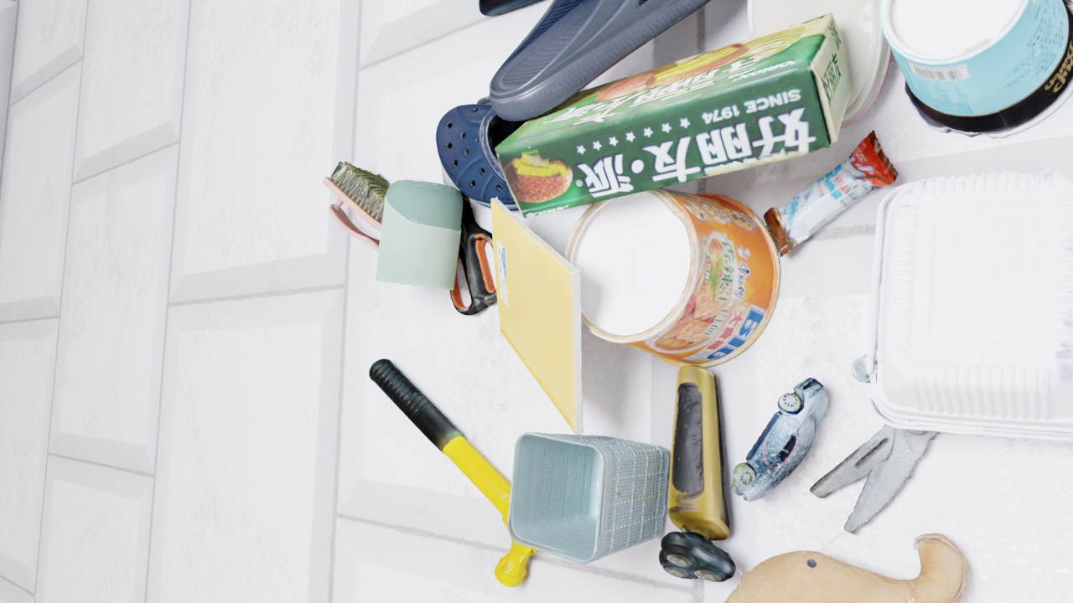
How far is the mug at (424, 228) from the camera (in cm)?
81.4
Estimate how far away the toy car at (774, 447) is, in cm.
57.0
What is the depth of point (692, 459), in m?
0.579
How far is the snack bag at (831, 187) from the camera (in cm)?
57.9
